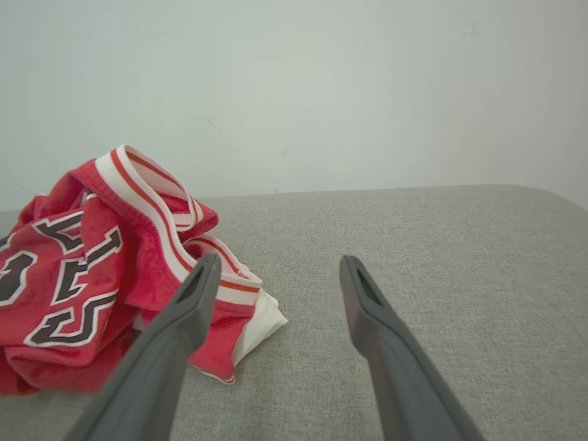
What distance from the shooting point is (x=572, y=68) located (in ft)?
1.821

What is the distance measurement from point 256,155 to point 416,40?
382mm

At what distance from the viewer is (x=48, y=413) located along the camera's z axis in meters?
0.173

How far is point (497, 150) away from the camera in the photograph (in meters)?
0.643

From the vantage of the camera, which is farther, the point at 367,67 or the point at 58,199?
the point at 367,67

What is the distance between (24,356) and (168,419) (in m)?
0.133

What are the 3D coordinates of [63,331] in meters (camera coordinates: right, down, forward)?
(-0.125, 0.060, 0.156)

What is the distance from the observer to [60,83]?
2.069 ft

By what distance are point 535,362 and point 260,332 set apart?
0.563ft

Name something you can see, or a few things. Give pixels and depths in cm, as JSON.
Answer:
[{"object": "garment", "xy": [64, 269], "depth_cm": 16.8}]

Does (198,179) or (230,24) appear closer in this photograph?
(230,24)

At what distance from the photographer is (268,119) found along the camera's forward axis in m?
0.641

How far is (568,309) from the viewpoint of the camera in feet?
0.721

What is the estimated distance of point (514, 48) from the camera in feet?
1.792

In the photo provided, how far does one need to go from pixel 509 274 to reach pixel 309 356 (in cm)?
18.5

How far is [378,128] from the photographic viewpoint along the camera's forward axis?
637mm

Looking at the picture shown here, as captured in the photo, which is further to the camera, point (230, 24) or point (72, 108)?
point (72, 108)

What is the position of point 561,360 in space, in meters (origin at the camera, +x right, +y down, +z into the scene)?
(0.166, 0.087, 0.186)
